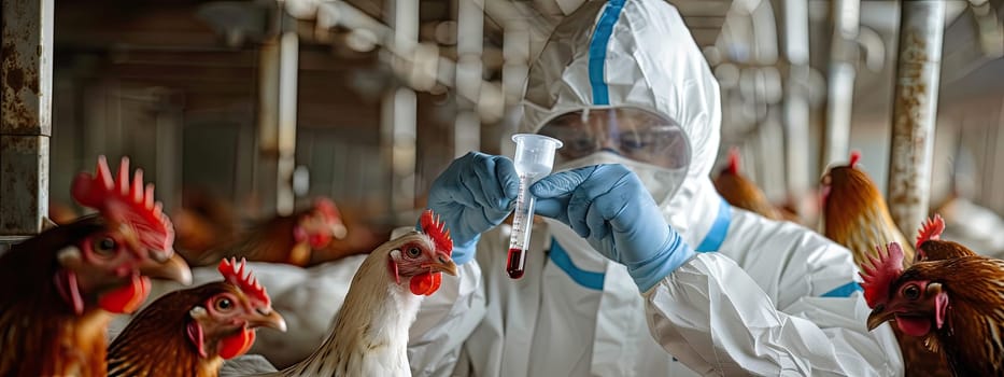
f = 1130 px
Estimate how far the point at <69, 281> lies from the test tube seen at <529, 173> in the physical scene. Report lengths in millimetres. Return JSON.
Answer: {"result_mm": 439}
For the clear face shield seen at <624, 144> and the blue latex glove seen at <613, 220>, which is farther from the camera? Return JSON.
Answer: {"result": "clear face shield"}
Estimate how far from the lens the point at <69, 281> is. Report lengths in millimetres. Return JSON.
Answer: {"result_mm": 814}
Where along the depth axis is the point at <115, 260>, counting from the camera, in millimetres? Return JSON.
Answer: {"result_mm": 821}
